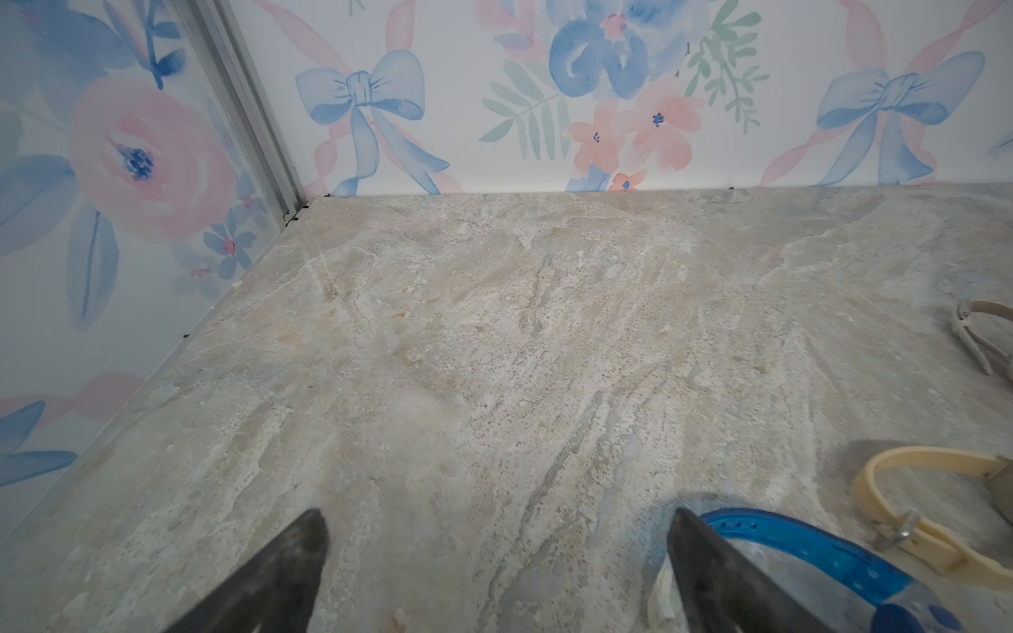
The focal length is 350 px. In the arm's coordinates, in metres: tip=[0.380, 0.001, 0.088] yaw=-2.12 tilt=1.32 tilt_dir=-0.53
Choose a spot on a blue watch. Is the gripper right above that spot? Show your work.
Blue watch: at (909, 610)
Going straight down, the gripper lands at: (510, 604)
Gap right in the picture ≈ 0.143 m
Gap up in the picture ≈ -0.006 m
Picture right, in the arm's axes = (cos(yaw), sin(yaw)) = (cos(-2.12), sin(-2.12)) = (-0.522, -0.853)
Picture up, in the arm's axes = (-sin(yaw), cos(yaw)) = (0.853, -0.522)
Move = gap right * picture right + gap up * picture up = 0.143 * (-0.522, -0.853) + (-0.006) * (0.853, -0.522) = (-0.080, -0.119) m
Target = tip + move = (0.380, 0.001) + (-0.080, -0.119) = (0.300, -0.118) m
Distance to move = sqrt((-0.080)^2 + (-0.119)^2) = 0.143 m
Lined up (within 0.02 m)? 0.143 >= 0.02, so no
